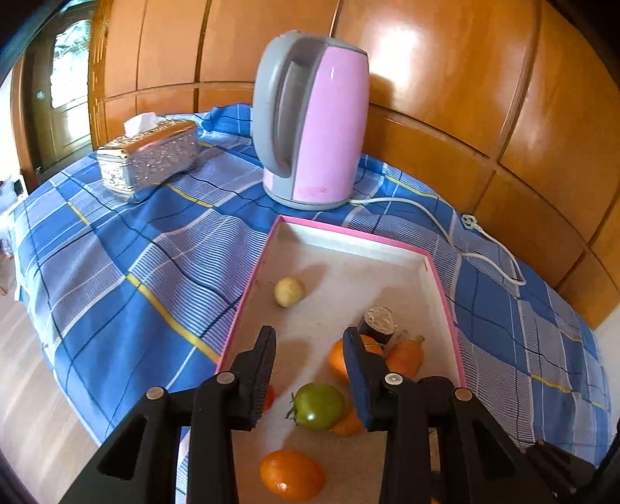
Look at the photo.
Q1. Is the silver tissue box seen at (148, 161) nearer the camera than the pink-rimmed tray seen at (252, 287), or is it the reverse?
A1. I'd say the pink-rimmed tray.

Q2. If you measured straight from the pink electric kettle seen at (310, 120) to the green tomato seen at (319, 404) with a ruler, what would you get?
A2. Roughly 281 mm in a straight line.

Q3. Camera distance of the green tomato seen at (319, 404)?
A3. The depth is 130 mm.

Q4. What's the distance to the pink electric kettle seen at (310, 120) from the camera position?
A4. Somewhere near 240 mm.

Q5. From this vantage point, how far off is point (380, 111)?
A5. Estimated at 386 mm.

